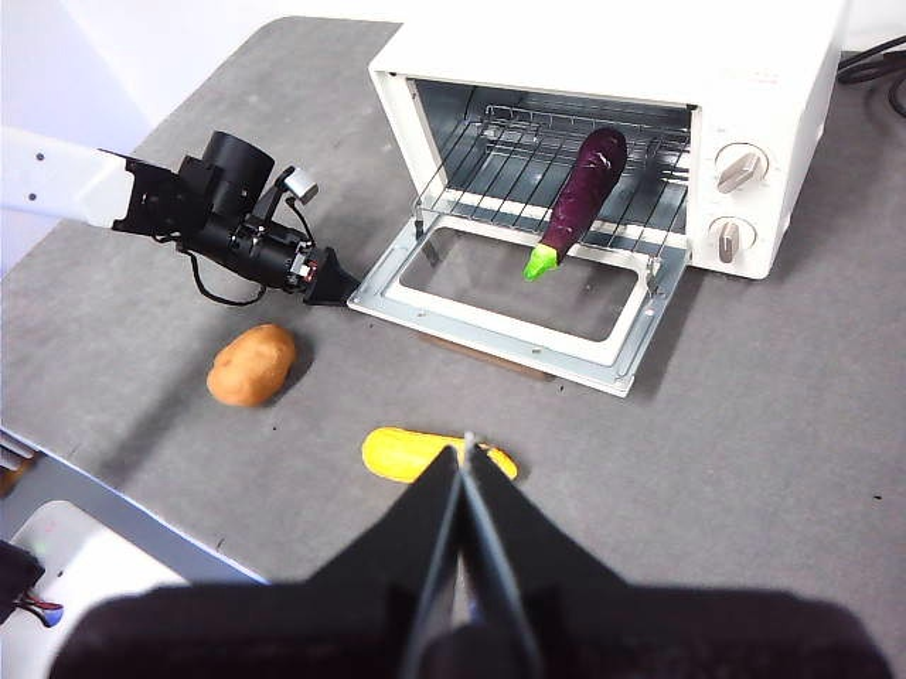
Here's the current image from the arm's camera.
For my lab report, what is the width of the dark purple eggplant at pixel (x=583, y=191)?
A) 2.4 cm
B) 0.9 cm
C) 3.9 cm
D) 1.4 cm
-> C)
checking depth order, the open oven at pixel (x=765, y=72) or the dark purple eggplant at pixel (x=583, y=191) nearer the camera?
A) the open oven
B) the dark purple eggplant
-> A)
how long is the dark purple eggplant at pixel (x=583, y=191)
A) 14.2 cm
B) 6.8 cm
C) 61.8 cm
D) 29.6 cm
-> A)
